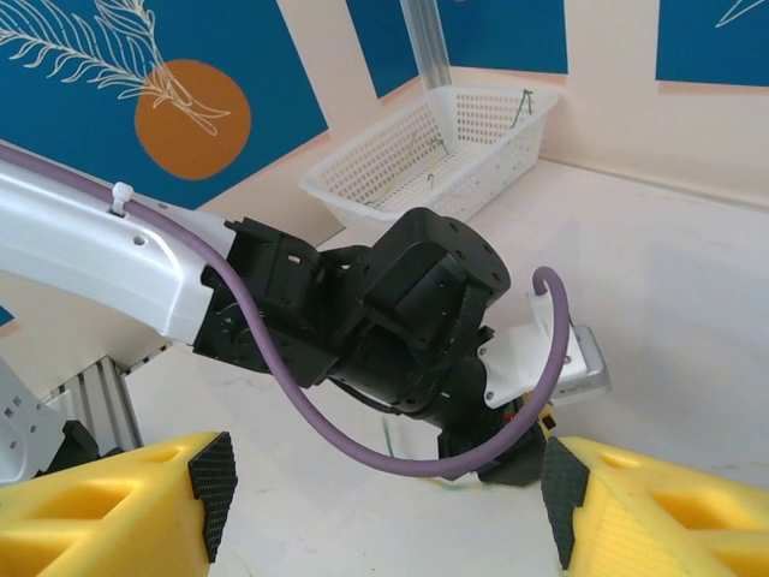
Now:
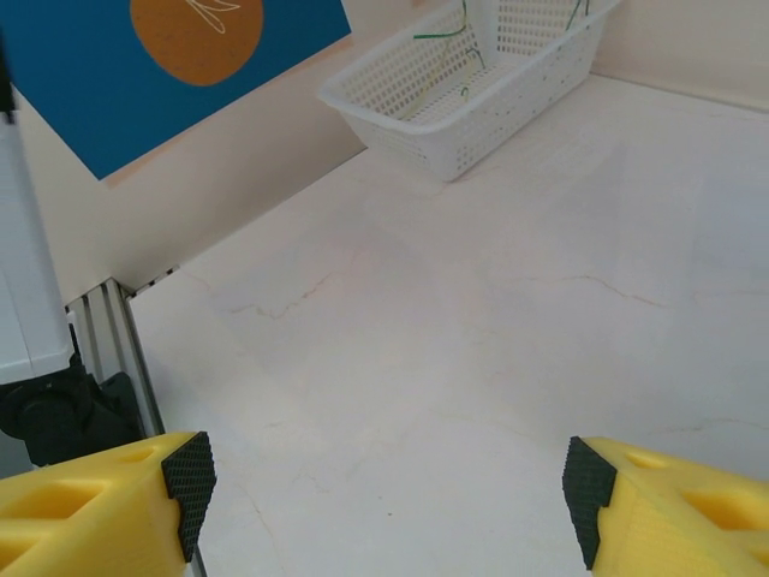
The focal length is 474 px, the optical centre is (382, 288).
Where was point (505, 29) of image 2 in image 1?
[463, 122]
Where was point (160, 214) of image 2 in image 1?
hidden
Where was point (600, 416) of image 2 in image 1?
hidden
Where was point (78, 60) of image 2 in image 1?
[87, 164]
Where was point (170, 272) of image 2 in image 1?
[163, 348]
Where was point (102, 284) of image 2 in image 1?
[98, 362]
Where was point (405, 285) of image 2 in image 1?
hidden
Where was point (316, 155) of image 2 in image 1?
[299, 235]
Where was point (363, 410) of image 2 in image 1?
[347, 472]
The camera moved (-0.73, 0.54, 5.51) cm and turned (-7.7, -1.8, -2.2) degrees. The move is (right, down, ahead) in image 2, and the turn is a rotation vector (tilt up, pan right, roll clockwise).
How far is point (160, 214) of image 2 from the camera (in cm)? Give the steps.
In image 1: hidden, so can't triangulate
Depth ≈ 67.4 cm
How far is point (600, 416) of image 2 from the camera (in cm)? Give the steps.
In image 1: hidden, so can't triangulate
Depth ≈ 34.8 cm
